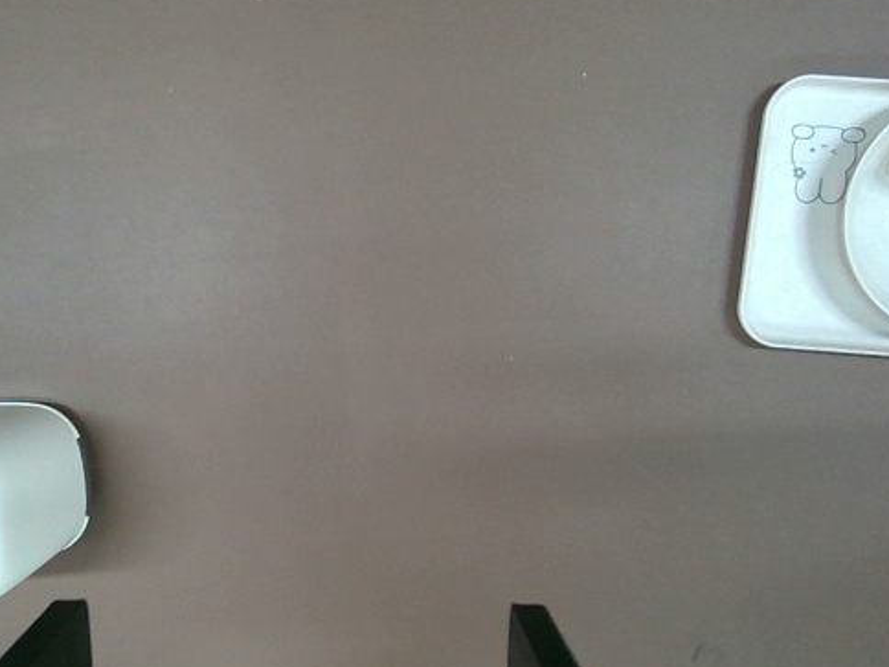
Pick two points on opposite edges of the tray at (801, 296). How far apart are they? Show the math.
Actual size ≈ 22.6 cm
Edge pixels: (832, 76), (832, 351)
Apparent size = 351 − 76 = 275 px
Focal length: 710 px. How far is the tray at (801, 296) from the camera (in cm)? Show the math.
Distance = focal length × actual size ÷ apparent size = 710 × 22.6 ÷ 275 = 58.3 cm
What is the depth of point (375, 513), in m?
0.629
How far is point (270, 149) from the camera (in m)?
0.600
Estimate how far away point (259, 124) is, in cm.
59.8
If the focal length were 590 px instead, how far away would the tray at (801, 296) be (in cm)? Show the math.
Distance = focal length × actual size ÷ apparent size = 590 × 22.6 ÷ 275 = 48.5 cm
